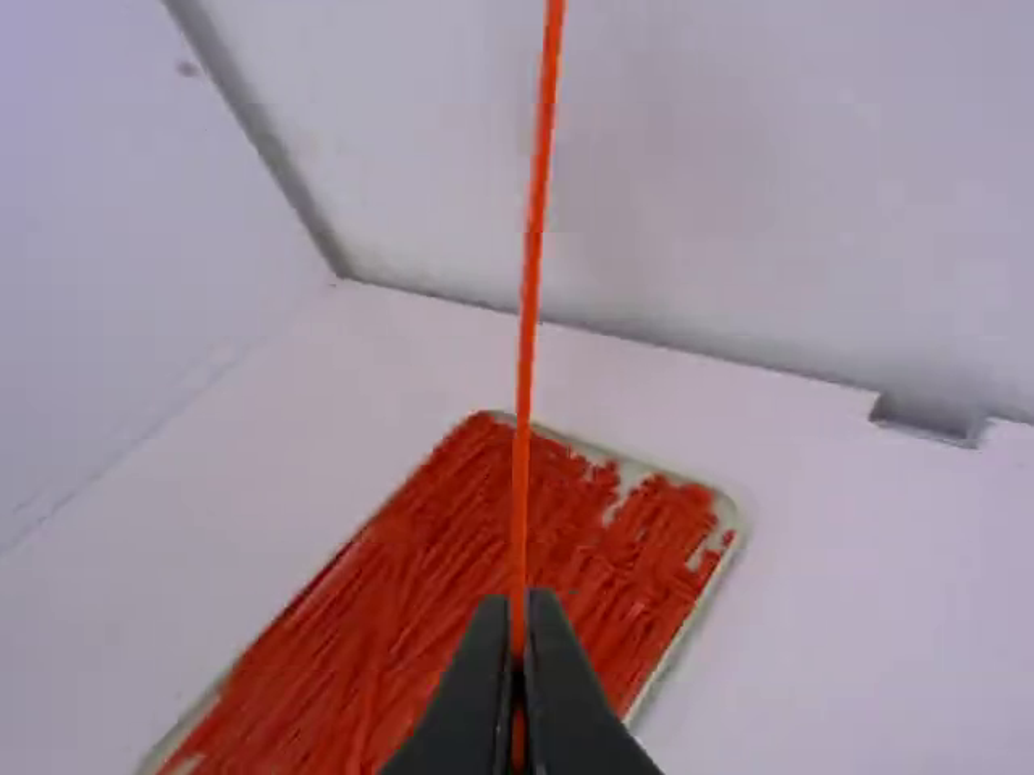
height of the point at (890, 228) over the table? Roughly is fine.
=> It's 5 inches up.
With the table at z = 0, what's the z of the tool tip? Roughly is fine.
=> The drop is 11 inches.
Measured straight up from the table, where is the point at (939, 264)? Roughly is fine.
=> Its height is 4 inches.
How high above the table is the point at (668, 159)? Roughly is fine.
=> Its height is 6 inches.
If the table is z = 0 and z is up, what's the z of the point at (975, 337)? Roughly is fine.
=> Its height is 2 inches.
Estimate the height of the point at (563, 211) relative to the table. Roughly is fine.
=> Its height is 5 inches.
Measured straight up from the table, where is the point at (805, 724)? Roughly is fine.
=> It's 0 inches up.
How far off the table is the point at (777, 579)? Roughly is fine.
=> It's 0 inches up.
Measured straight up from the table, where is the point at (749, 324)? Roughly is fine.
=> It's 1 inch up.
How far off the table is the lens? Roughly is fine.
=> The camera is at 14 inches.
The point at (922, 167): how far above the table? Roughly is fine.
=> Its height is 6 inches.
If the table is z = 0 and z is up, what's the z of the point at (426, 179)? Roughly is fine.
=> Its height is 6 inches.
